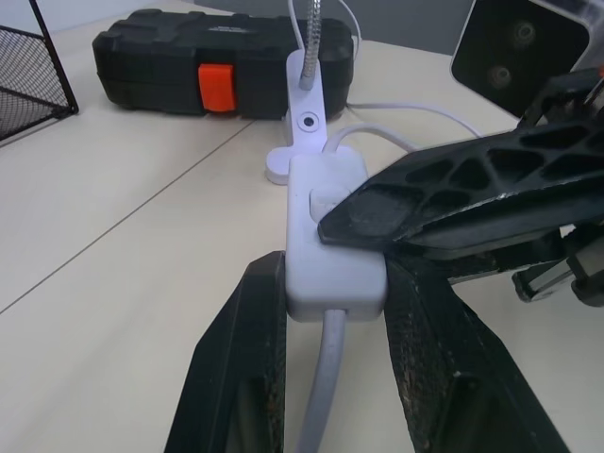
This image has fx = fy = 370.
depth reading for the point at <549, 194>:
7.4 centimeters
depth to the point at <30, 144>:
32.4 centimeters
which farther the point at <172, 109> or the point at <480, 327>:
the point at <172, 109>
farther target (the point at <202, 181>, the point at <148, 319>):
the point at <202, 181>
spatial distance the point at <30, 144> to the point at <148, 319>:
23.4 centimeters
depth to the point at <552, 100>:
10.8 centimeters
